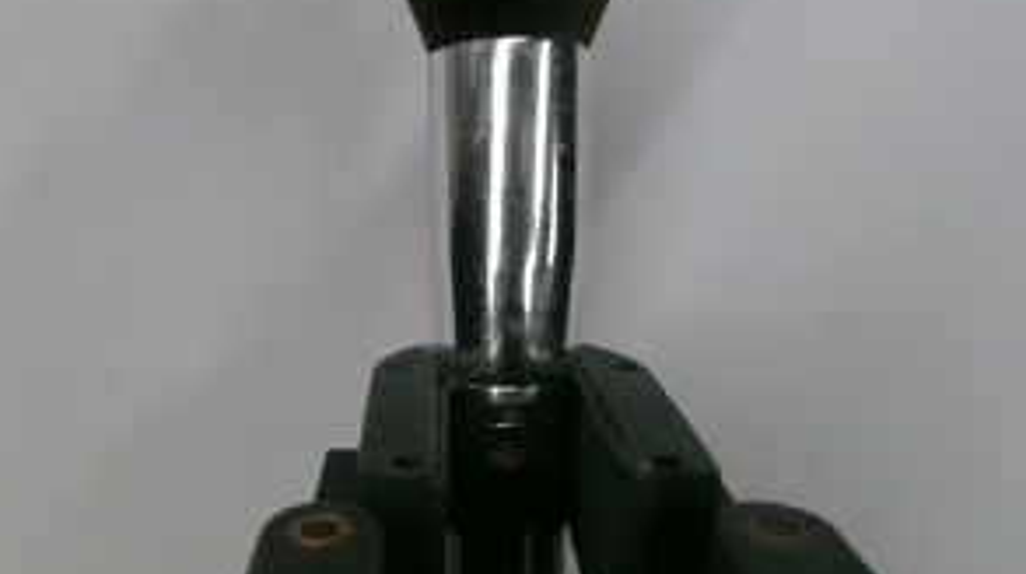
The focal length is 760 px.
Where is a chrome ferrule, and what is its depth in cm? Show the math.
Location: (505, 78)
Endpoints: (509, 40), (509, 386)
Apparent size = 386 - 40 = 346 px
Actual size ≈ 3.5 cm
Depth = focal length * actual size / apparent size = 760 * 3.5 / 346 = 7.7 cm
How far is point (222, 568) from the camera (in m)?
0.140
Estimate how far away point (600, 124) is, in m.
0.142
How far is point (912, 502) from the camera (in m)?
0.132
